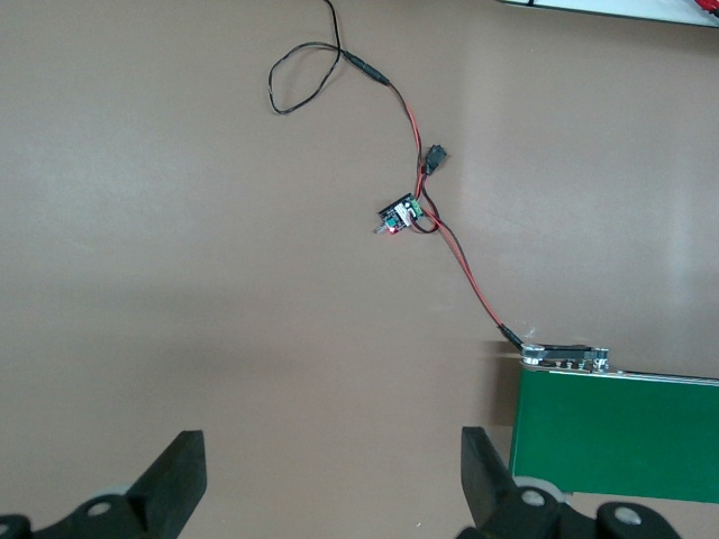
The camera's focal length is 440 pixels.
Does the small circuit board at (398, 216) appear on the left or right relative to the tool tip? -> Going by the photo, right.
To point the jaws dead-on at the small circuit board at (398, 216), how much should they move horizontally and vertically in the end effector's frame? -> You'd move 5.5 centimetres to the right and 10.2 centimetres up.
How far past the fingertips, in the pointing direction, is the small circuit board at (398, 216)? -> About 41.4 centimetres.
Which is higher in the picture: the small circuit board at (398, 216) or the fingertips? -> The small circuit board at (398, 216) is higher in the picture.
